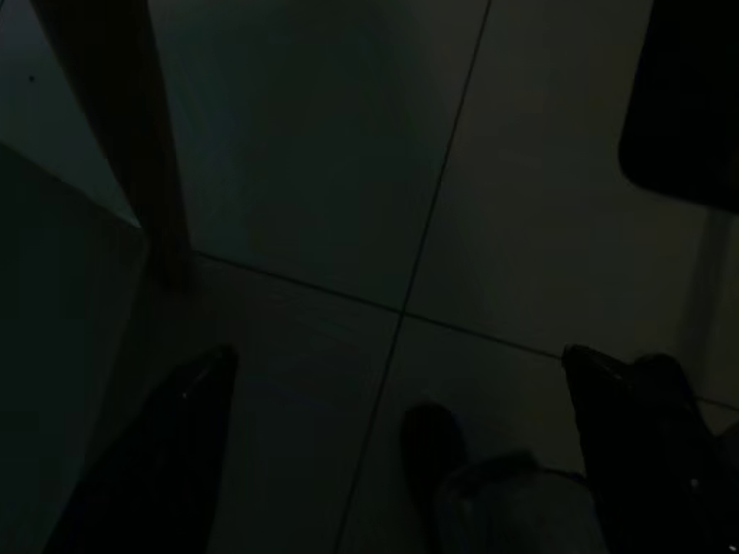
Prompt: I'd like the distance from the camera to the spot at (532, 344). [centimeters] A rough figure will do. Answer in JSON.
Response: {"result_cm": 64}

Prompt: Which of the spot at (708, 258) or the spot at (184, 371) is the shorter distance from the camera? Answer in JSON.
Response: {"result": "spot at (184, 371)"}

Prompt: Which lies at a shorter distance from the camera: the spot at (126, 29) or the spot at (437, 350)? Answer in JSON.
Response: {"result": "spot at (126, 29)"}

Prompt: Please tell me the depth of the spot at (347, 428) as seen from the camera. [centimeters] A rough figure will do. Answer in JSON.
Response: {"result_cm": 62}

